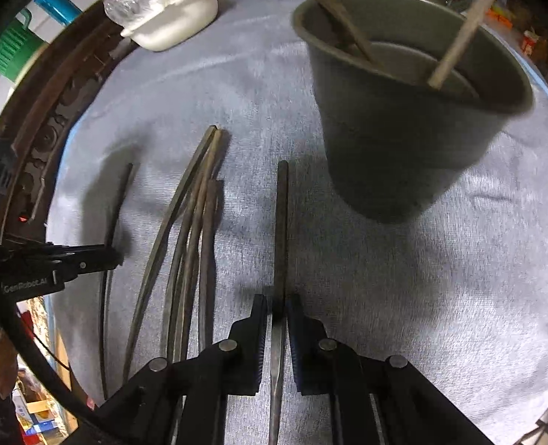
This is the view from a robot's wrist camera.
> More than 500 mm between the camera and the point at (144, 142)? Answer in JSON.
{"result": false}
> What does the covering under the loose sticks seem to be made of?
It seems to be made of woven fabric.
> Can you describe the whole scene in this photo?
Several thin, dark sticks lie on a grey surface, with a dark grey container holding more sticks at the upper right. Black gripper jaws reach in from the bottom around one stick, and another black gripper is at the left edge. Some colourful clutter shows around the edges of the surface.
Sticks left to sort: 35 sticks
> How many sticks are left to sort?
There are 35 sticks left to sort.
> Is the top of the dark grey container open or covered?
Open
